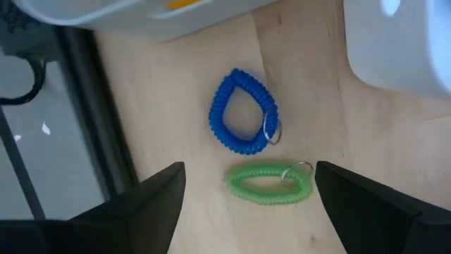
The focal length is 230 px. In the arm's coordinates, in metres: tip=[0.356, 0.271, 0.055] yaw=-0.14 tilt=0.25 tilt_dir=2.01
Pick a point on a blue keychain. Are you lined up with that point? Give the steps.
Blue keychain: pixel (242, 121)
Going straight down, the gripper lands at: (252, 148)
Gap right in the image ≈ -0.006 m
Gap up in the image ≈ 0.017 m
Image right, in the arm's axes = (cos(yaw), sin(yaw)) = (cos(-0.14), sin(-0.14)) = (0.990, -0.140)
Image up, in the arm's axes = (-sin(yaw), cos(yaw)) = (0.140, 0.990)
Move = gap right × image right + gap up × image up = -0.006 × (0.990, -0.140) + 0.017 × (0.140, 0.990) = (-0.004, 0.018) m
Target = tip + move = (0.356, 0.271) + (-0.004, 0.018) = (0.352, 0.289) m
Length of the move = √((-0.004)² + 0.018²) = 0.018 m
Lined up (within 0.02 m)? 0.018 < 0.02, so yes
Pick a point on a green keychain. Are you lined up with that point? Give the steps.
Green keychain: pixel (268, 184)
Going straight down, the gripper lands at: (252, 148)
Gap right in the image ≈ 0.013 m
Gap up in the image ≈ -0.026 m
Image right, in the arm's axes = (cos(yaw), sin(yaw)) = (cos(-0.14), sin(-0.14)) = (0.990, -0.140)
Image up, in the arm's axes = (-sin(yaw), cos(yaw)) = (0.140, 0.990)
Move = gap right × image right + gap up × image up = 0.013 × (0.990, -0.140) + (-0.026) × (0.140, 0.990) = (0.009, -0.028) m
Target = tip + move = (0.356, 0.271) + (0.009, -0.028) = (0.365, 0.243) m
Length of the move = √(0.009² + (-0.028)²) = 0.029 m
Lined up (within 0.02 m)? 0.029 ≥ 0.02, so no
